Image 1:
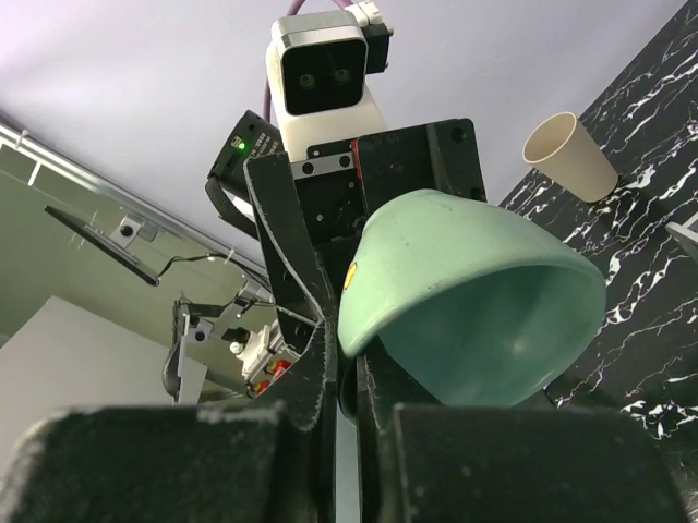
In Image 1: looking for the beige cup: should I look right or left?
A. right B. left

A

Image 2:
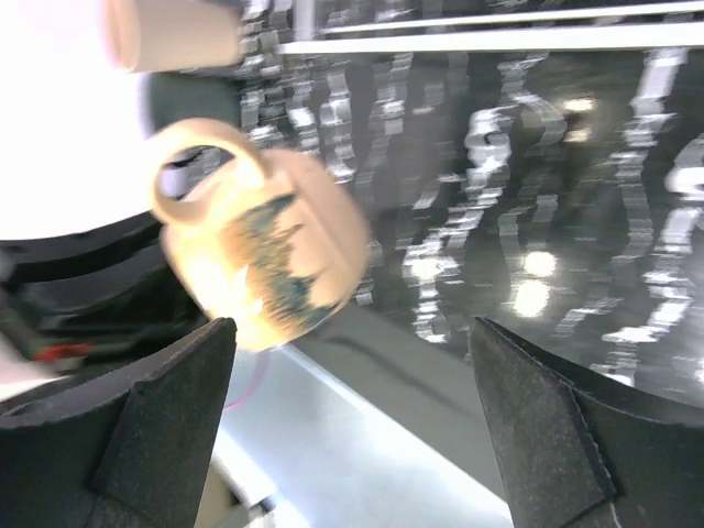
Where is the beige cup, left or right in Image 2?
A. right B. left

B

